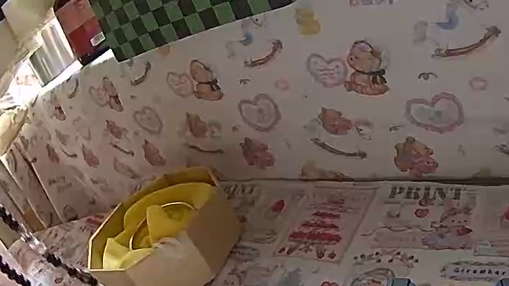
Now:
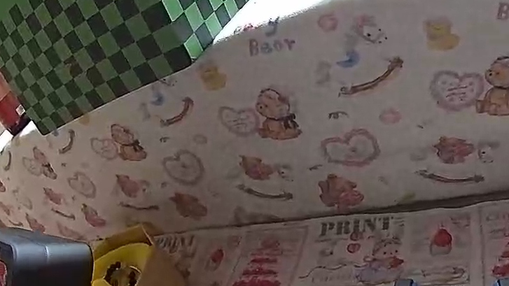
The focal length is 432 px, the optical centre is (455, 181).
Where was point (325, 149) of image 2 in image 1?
[409, 110]
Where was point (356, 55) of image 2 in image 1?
[455, 18]
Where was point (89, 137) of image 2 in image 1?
[166, 71]
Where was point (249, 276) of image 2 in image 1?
[309, 228]
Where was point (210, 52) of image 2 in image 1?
out of view
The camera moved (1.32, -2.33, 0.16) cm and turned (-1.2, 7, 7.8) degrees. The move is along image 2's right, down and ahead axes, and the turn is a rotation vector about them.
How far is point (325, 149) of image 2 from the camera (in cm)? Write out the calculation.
Same point in image 1: (409, 110)
Lens distortion: small
Without the rotation = (409, 110) rotated by (1.2, -7, -7.8) degrees = (344, 110)
Shift in y = 110 - 149 = -39 px
Pixels from centre = 110 - 181 = -71 px
Depth = (focal length · move down - pixels from centre · move ahead) / shift = (432 · (-2.33) - (-71) · 0.16) / (-39) = (-1006.56 - (-11.36)) / (-39) = -995.2 / (-39) = 25.5 cm
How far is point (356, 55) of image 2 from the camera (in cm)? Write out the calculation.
Same point in image 1: (455, 18)
Lens distortion: too large to triangulate
Depth ≈ 21.5 cm
